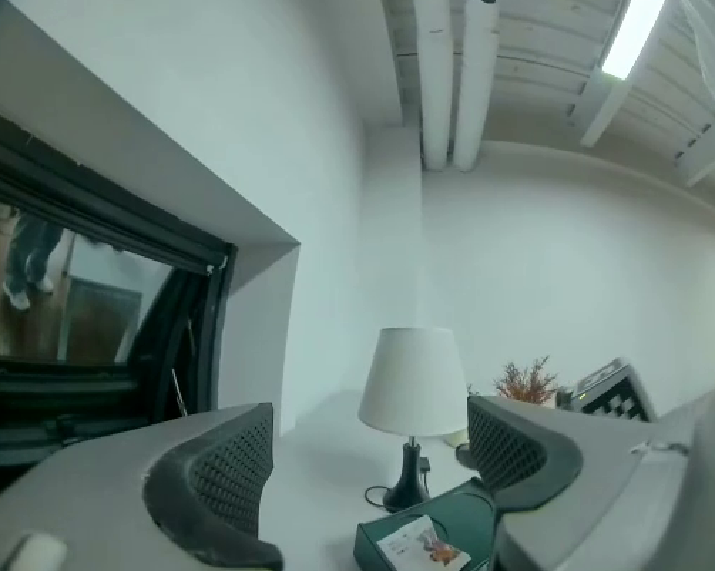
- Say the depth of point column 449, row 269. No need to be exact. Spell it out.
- One hundred thirty centimetres.
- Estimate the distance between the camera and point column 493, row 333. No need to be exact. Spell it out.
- One hundred fourteen centimetres.
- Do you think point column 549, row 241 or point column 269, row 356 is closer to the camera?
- Point column 269, row 356.
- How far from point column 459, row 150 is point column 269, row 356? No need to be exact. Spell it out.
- One hundred sixty-five centimetres.
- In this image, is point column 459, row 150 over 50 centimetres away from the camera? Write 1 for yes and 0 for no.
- 1
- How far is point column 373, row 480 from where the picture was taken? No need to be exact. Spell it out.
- Thirty-eight centimetres.
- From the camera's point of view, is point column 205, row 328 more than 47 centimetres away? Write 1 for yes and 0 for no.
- 1
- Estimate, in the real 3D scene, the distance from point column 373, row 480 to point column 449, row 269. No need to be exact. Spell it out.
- One hundred twenty centimetres.
